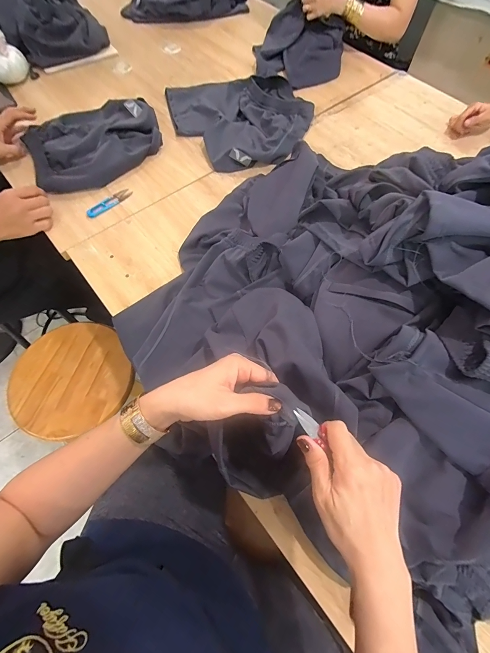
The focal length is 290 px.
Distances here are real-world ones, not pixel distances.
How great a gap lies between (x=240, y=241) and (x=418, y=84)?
0.88m

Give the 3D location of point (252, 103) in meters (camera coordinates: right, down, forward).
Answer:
(0.022, -0.628, 0.829)

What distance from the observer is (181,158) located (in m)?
0.78

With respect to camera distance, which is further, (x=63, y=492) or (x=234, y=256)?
(x=234, y=256)

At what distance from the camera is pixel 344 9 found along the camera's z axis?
0.89 metres

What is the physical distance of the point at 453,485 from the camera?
1.067 ft

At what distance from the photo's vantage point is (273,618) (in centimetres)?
38.7

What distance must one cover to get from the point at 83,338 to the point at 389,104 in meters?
1.11

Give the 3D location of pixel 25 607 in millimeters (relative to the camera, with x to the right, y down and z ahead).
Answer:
(-141, 181, 189)

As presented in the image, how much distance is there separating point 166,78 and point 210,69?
16.8 centimetres

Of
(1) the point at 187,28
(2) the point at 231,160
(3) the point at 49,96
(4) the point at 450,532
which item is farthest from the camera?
(1) the point at 187,28

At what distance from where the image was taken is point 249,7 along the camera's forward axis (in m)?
1.11

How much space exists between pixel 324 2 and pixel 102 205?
920mm

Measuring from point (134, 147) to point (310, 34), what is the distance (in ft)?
2.35

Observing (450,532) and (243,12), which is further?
(243,12)

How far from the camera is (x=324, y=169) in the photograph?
0.75 metres

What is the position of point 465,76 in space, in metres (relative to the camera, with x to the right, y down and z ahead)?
(1.114, -1.267, 1.493)

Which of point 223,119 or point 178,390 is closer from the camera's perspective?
point 178,390

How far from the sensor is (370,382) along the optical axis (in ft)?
1.21

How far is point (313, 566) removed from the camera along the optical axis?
402mm

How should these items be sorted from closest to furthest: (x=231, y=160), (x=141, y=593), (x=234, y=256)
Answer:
(x=141, y=593), (x=234, y=256), (x=231, y=160)

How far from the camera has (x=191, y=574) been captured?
0.35 meters

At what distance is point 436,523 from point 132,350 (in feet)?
1.63
